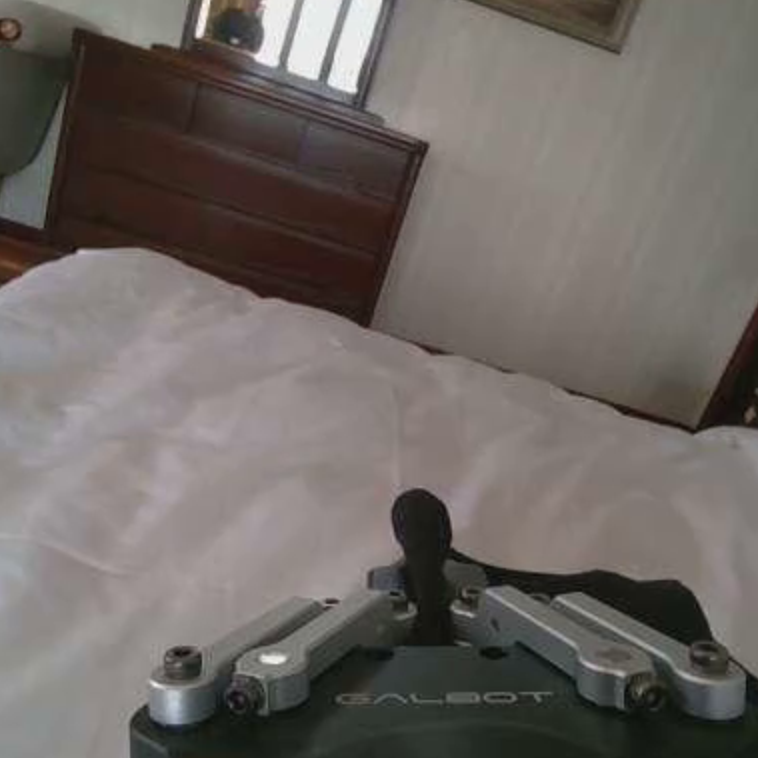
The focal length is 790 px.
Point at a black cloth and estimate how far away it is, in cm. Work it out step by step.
Pixel: (239, 29)
Endpoints: (215, 20), (262, 36)
Size in pixels = √((262 − 215)² + (36 − 20)²) = 50 px
Real size ≈ 17.8 cm
Distance = focal length × real size / size in pixels = 790 × 17.8 / 50 = 281.2 cm
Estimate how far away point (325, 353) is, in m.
1.046
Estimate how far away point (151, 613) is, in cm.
49.2
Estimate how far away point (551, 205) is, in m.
3.154
